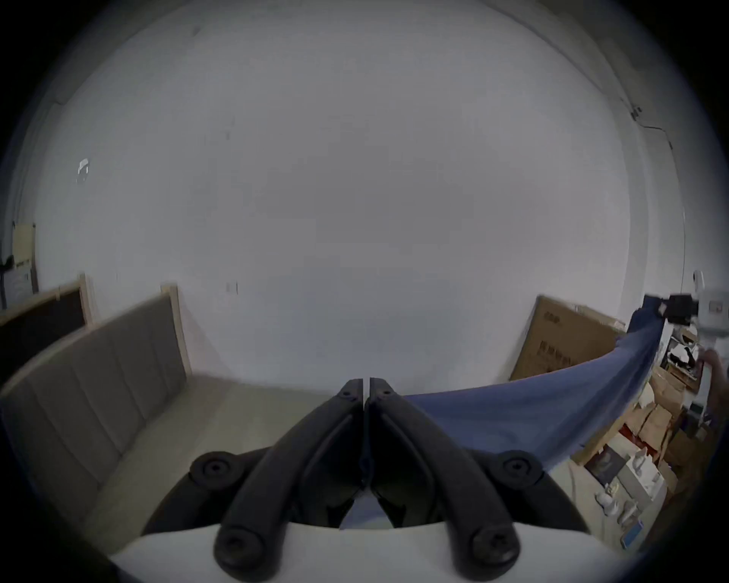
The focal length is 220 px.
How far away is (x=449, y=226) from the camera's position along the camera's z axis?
2.166 ft

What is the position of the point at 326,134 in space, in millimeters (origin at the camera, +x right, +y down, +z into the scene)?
(-117, -482, 540)

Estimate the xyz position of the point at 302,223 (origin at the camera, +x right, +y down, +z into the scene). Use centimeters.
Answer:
(-18.9, -21.1, 61.9)

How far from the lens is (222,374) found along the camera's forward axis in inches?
25.42

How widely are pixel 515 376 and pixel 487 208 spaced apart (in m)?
0.79

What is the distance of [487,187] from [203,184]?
3.209ft

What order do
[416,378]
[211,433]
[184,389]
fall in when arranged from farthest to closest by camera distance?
[416,378], [184,389], [211,433]

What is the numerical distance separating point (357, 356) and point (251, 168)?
74.7 cm

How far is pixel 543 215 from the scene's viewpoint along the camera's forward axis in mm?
665

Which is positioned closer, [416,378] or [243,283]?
[243,283]

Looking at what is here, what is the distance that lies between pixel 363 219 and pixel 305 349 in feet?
1.63

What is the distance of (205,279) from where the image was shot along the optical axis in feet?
2.06

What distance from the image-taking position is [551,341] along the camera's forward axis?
2.193 ft

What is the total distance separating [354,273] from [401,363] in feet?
1.32

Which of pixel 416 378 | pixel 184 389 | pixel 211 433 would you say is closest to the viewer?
pixel 211 433

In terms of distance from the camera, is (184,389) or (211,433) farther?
(184,389)

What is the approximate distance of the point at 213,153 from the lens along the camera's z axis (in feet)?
1.65

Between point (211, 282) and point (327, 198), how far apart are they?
49.4cm

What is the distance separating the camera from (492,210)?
2.135 ft

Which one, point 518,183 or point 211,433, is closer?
point 211,433

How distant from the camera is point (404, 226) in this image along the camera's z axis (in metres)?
0.65

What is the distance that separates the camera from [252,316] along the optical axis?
0.69 meters

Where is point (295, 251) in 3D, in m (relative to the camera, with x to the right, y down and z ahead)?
(-0.217, -0.127, 0.643)
